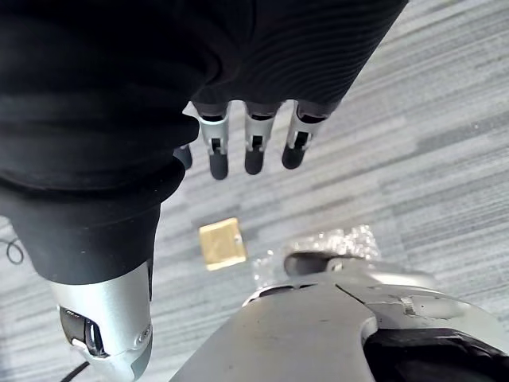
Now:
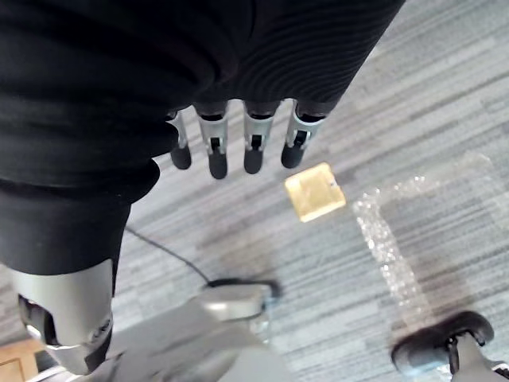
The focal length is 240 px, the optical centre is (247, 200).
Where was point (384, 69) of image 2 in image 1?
hidden
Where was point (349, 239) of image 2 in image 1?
[245, 292]
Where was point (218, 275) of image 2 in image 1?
hidden
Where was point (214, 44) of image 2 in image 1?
on the gripper
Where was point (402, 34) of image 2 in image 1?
hidden
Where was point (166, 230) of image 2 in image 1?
hidden
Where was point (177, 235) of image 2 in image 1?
hidden
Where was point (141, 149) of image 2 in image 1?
on the gripper
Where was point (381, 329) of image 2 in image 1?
hidden
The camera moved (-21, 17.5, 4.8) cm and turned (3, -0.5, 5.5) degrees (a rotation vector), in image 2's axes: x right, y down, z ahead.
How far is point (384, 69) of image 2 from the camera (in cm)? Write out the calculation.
In image 1: hidden, so can't triangulate
Estimated depth: about 59.2 cm
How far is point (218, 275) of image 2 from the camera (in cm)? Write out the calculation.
In image 1: hidden, so can't triangulate
Estimated depth: about 61.6 cm
